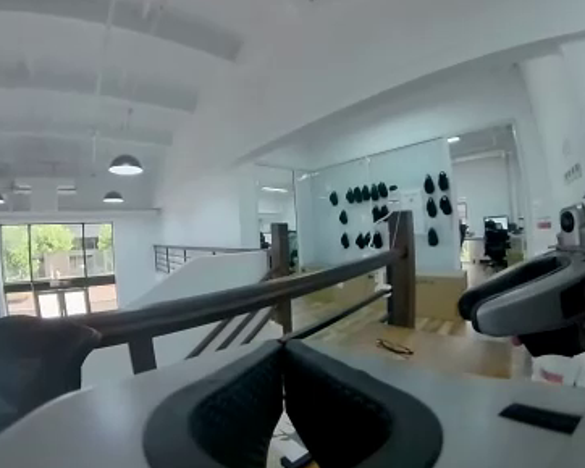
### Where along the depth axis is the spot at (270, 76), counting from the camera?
2.44 meters

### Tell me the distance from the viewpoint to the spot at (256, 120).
2.69 meters

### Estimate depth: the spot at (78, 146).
3.93 meters

